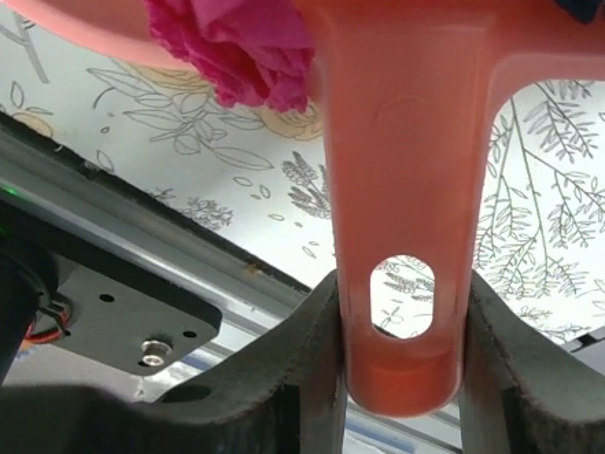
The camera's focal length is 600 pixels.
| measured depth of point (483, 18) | 7.5 cm |
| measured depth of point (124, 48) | 9.0 cm |
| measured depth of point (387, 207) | 9.6 cm |
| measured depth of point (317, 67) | 8.2 cm |
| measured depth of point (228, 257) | 26.1 cm |
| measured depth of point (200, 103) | 19.7 cm |
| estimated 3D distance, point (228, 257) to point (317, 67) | 18.6 cm |
